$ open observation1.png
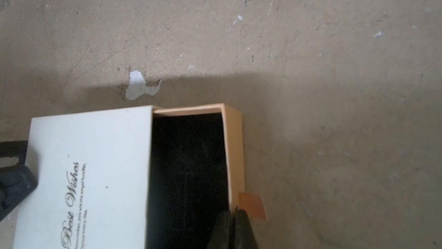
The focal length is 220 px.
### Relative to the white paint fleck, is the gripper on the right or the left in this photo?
Right

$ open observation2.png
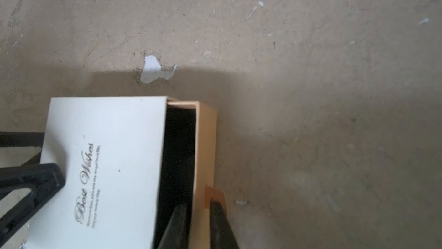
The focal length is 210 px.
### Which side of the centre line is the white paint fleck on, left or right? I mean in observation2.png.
Left

